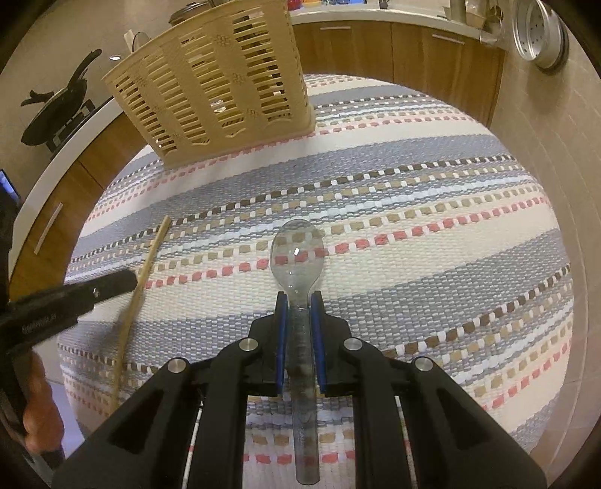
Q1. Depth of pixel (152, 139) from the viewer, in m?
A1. About 0.201 metres.

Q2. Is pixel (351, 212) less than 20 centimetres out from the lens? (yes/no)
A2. Yes.

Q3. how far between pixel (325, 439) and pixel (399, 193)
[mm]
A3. About 170 millimetres.

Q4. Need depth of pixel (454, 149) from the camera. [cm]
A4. About 17.0 centimetres.

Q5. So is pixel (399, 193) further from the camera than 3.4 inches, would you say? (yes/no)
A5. Yes.

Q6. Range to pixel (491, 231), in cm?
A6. About 12.8 centimetres.

